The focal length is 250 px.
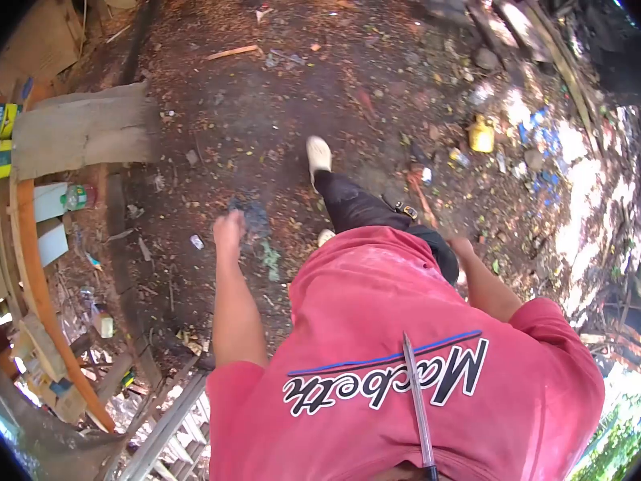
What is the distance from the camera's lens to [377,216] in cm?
57.8

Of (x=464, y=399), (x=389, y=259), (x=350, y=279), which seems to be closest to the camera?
(x=464, y=399)

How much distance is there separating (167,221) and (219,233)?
987 millimetres

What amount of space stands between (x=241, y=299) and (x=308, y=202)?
3.034 feet

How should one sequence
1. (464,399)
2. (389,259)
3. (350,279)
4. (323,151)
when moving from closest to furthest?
1. (464,399)
2. (350,279)
3. (389,259)
4. (323,151)

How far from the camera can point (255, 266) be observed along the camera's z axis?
136.9 cm

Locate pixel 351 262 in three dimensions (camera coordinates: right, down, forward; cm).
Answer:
(5.1, 3.7, 40.3)

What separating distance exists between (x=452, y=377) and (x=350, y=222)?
512 millimetres

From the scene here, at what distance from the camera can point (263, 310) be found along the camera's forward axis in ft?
4.807

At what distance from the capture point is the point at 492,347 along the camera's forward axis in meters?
0.157

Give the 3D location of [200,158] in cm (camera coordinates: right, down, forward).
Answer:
(-66.3, -45.1, 118.6)

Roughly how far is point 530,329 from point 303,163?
1229 mm

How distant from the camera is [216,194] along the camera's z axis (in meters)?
1.261

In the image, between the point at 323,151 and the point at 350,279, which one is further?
the point at 323,151

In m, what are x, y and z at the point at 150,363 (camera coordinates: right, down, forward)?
(-1.310, 0.931, 1.370)

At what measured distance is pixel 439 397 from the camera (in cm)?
14.5

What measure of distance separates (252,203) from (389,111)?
36.05 inches

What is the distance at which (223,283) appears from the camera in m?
0.465

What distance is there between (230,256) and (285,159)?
87.5 cm

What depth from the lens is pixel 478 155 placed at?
1.309m

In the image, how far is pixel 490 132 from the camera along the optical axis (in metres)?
1.085

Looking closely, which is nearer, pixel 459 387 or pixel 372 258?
pixel 459 387
